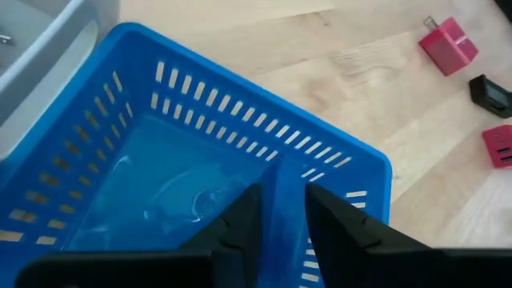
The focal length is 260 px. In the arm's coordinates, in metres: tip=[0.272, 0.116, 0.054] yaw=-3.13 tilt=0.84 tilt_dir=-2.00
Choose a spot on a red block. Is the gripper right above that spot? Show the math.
Red block: at (450, 48)
Where the gripper would land: (232, 211)
Offset right in the image ≈ 0.245 m
Offset up in the image ≈ 0.194 m
Image right, in the arm's axes = (cos(yaw), sin(yaw)) = (cos(-3.13), sin(-3.13)) = (-1.000, -0.012)
Image up, in the arm's axes = (-sin(yaw), cos(yaw)) = (0.012, -1.000)
Move = offset right · image right + offset up · image up = 0.245 · (-1.000, -0.012) + 0.194 · (0.012, -1.000) = (-0.243, -0.197) m
Goal = tip + move = (0.272, 0.116) + (-0.243, -0.197) = (0.029, -0.081) m
Length of the move = √((-0.243)² + (-0.197)²) = 0.313 m
Lined up (within 0.02 m)? 0.313 ≥ 0.02, so no
